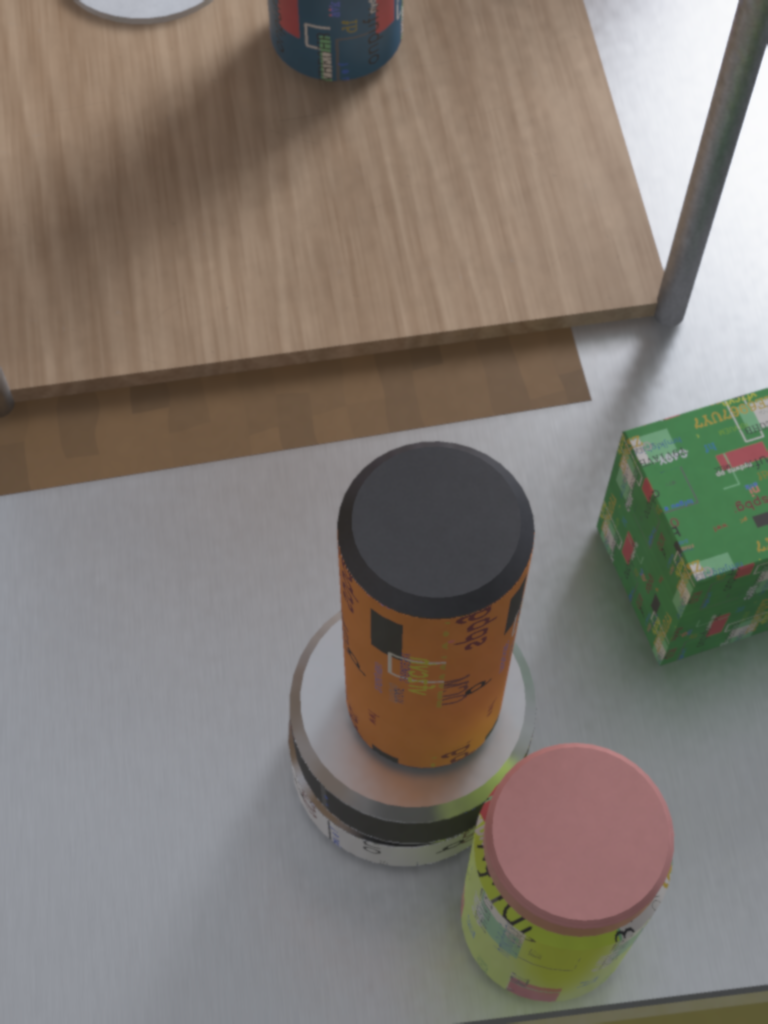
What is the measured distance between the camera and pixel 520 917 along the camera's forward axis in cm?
47.3

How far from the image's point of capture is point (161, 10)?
75.3cm

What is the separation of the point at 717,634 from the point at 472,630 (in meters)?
0.213

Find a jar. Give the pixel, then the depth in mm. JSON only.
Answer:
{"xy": [565, 870], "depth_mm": 462}

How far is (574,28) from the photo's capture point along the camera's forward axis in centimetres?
75.3

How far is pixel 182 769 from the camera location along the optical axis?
59.5 cm

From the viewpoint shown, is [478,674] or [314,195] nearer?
[478,674]

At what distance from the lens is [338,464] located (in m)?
0.655

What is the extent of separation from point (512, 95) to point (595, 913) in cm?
41.8

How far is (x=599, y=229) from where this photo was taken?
698mm

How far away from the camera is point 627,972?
0.560m

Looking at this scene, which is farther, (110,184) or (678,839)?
(110,184)

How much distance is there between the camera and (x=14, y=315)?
0.677m

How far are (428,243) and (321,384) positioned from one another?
8.3cm

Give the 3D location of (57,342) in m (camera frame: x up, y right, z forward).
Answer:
(0.073, -0.140, 0.670)

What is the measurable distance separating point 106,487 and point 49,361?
0.205 feet

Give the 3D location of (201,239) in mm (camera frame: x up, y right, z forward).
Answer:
(121, -81, 695)

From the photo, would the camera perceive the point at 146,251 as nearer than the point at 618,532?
No
